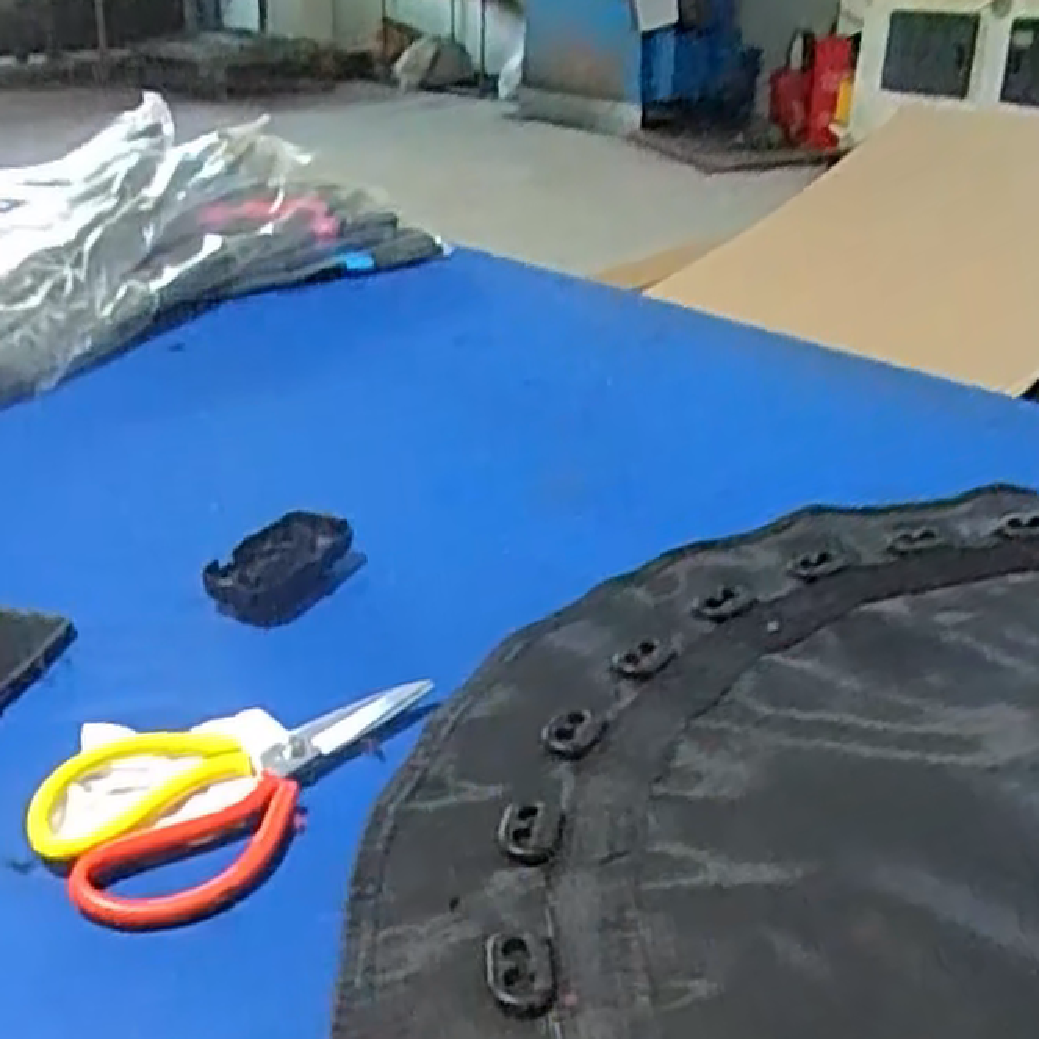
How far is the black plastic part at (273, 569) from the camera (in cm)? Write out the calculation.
Edges: (217, 610), (348, 521)
Physical span ≈ 10.0 cm
Span in the image = sqrt((348 - 217)^2 + (610 - 521)^2) = 158 px
Focal length ≈ 1230 px
Depth = focal length * physical span / span in the image = 1230 * 10.0 / 158 = 77.8 cm
